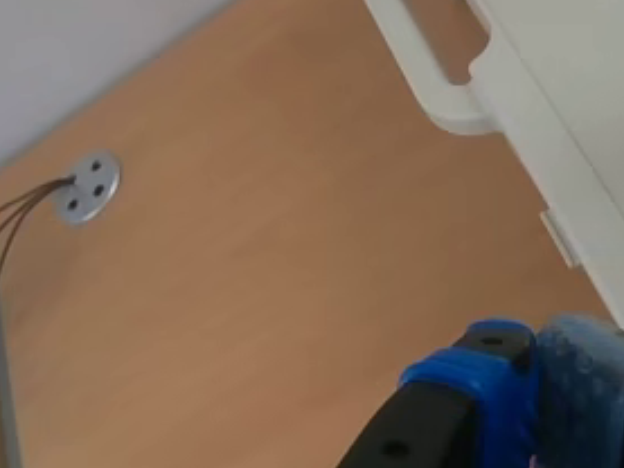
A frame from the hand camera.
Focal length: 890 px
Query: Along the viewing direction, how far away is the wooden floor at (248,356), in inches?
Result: Roughly 26.3 in
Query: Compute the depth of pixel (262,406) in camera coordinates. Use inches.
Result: Roughly 25.3 in
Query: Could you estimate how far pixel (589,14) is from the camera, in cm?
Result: Roughly 37.5 cm
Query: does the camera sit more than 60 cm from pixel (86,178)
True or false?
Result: True
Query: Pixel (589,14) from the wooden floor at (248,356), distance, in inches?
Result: Roughly 15.1 in
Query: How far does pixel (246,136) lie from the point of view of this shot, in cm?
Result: Roughly 77.7 cm
